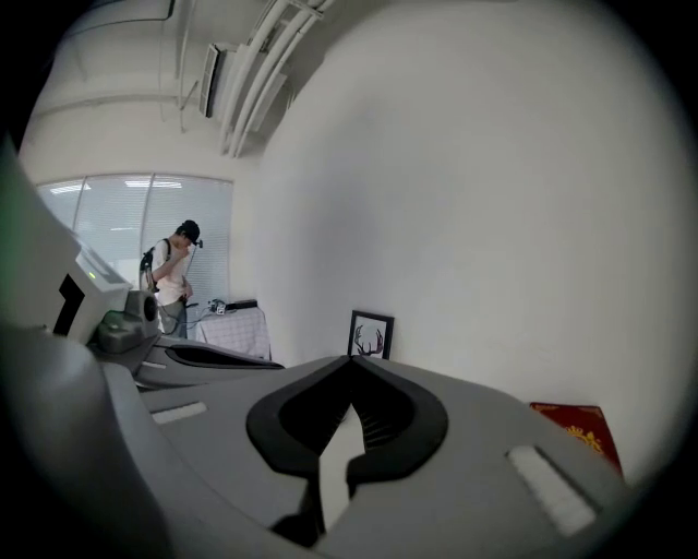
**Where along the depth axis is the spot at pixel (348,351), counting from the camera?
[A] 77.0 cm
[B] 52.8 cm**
B

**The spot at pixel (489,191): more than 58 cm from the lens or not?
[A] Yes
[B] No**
B

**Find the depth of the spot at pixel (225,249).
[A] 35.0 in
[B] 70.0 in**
B

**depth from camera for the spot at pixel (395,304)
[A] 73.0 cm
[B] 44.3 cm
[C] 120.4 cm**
B

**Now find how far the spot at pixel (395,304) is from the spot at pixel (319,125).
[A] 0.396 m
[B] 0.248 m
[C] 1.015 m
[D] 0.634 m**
C

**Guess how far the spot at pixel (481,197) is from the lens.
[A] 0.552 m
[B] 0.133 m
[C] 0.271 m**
C

